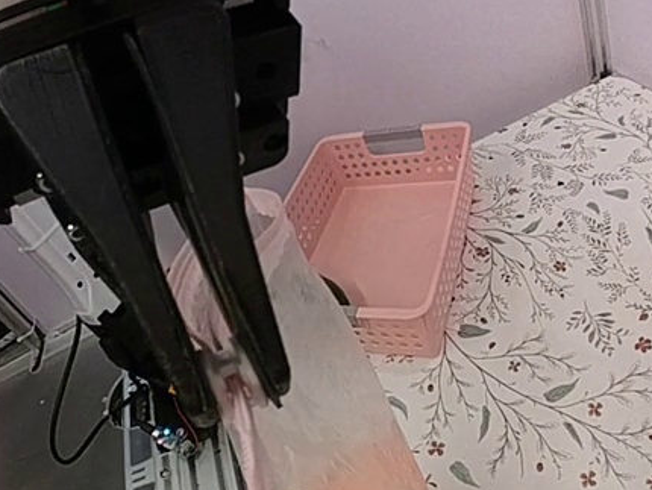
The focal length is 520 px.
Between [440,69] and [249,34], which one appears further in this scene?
[440,69]

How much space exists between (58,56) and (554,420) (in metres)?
0.431

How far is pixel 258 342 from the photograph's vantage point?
8.9 cm

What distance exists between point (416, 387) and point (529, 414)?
11.0cm

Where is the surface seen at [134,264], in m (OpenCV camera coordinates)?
(-0.034, 0.003, 0.087)

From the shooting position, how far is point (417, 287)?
1.812 ft

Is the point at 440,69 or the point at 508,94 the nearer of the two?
the point at 440,69

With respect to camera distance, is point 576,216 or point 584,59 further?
point 584,59

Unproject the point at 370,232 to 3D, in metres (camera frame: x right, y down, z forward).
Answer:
(0.056, -0.015, 0.644)

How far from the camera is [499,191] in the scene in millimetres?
617

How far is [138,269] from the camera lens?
0.286 feet

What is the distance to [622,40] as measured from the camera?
0.680m

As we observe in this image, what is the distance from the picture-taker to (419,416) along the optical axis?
442 millimetres

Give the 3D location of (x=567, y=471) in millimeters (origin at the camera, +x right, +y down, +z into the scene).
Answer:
(196, 176, 354)

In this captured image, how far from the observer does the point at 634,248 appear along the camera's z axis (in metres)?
0.480

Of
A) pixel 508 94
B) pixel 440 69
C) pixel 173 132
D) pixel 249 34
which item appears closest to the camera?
pixel 173 132

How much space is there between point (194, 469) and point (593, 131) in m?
0.645

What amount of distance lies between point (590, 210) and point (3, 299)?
0.806 meters

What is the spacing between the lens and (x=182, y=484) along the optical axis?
0.462 meters

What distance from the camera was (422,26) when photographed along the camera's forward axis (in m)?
0.655

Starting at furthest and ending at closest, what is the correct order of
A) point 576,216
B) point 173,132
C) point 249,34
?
point 576,216
point 249,34
point 173,132

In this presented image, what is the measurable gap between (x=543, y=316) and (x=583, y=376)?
0.078 m

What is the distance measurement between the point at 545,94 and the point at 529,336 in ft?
1.589
